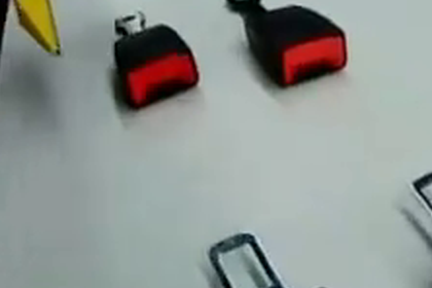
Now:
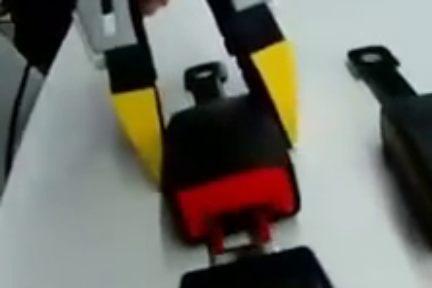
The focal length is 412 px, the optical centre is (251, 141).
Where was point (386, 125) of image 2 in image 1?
[248, 31]
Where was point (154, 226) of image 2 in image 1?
[110, 106]
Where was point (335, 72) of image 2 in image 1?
[218, 11]
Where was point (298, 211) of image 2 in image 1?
[198, 80]
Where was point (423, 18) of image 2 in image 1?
out of view
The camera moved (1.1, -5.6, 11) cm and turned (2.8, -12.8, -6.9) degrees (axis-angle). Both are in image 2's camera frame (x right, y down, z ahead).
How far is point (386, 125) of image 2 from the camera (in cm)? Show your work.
Same point in image 1: (248, 31)
Lens distortion: too large to triangulate
Depth by eye ≈ 17.3 cm
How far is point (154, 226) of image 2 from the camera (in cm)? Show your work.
Same point in image 1: (110, 106)
Lens distortion: too large to triangulate
Depth by eye ≈ 17.6 cm
